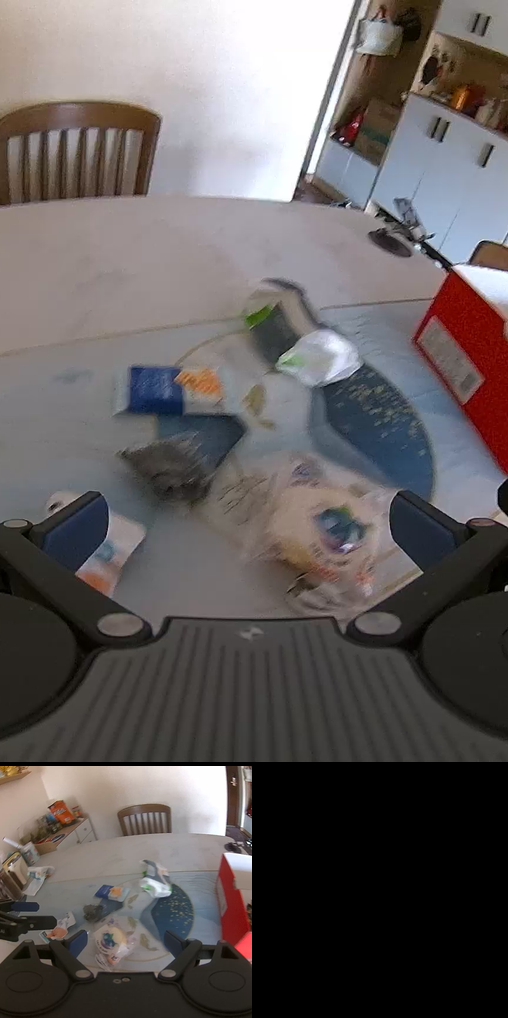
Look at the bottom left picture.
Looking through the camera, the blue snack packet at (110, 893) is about 39.3 centimetres away.
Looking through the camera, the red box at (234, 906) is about 20.7 centimetres away.
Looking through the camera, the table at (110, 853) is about 58.7 centimetres away.
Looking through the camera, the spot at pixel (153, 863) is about 37.3 centimetres away.
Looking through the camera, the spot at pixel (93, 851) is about 63.9 centimetres away.
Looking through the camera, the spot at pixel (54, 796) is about 104.9 centimetres away.
